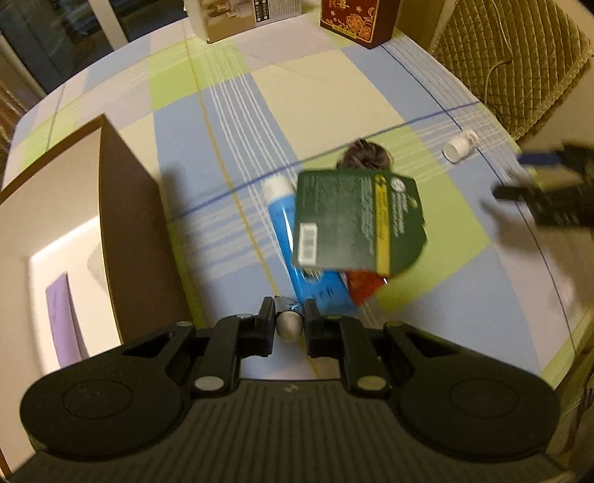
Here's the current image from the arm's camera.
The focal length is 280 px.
Distance of the dark scrunchie from camera < 0.1 meters? Yes or no? no
Is the checked tablecloth at <229, 111> out past 0.5 meters from the camera? Yes or no? no
Let me know the depth of the green card pack. It's about 0.207 meters away.
